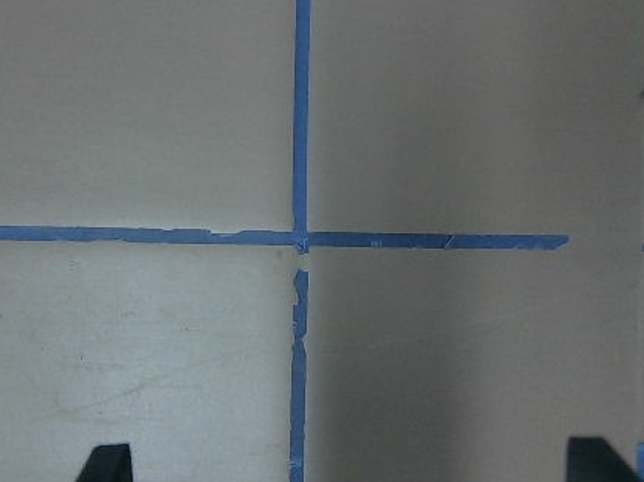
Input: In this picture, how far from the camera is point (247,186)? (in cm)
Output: Close to 49.2 centimeters.
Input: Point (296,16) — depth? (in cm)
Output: Looks like 48.7 centimeters.
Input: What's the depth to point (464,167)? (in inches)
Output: Looks like 19.6 inches.
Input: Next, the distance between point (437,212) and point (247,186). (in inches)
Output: It comes to 5.3 inches.
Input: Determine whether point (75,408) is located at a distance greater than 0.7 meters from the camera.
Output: No
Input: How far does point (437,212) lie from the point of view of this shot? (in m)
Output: Roughly 0.498 meters from the viewpoint.
